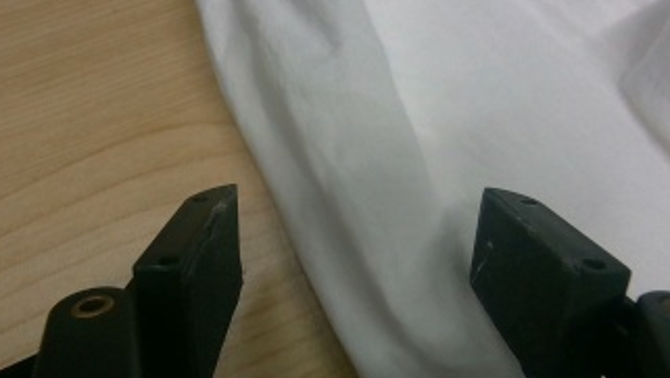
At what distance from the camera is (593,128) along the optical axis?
144mm

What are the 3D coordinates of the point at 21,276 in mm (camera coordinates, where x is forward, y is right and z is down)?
(119, -86, 24)

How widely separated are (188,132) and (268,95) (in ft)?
0.096

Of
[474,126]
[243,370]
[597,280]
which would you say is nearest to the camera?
[597,280]

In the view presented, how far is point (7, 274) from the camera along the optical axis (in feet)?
0.391

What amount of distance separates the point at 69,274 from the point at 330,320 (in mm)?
73

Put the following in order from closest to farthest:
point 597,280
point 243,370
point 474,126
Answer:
1. point 597,280
2. point 243,370
3. point 474,126

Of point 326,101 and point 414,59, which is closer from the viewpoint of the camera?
point 326,101

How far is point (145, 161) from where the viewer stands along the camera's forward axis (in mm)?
136

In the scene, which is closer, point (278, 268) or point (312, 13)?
point (278, 268)

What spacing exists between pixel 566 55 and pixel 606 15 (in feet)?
0.078

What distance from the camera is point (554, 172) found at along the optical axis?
0.136 m

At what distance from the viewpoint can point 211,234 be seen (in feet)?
0.259

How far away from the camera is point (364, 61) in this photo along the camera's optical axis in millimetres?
136

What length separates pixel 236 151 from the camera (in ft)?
0.454

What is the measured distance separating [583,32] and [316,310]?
0.433 ft

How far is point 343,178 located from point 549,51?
3.73 inches

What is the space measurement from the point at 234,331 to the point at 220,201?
42mm

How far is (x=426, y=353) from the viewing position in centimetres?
9.0

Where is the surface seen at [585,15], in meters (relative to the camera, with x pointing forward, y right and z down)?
(0.163, 0.087, -0.060)

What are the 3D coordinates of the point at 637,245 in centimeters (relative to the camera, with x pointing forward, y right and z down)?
(12.3, 8.1, 1.5)

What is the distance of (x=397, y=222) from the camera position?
0.106m

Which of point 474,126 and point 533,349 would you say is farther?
point 474,126
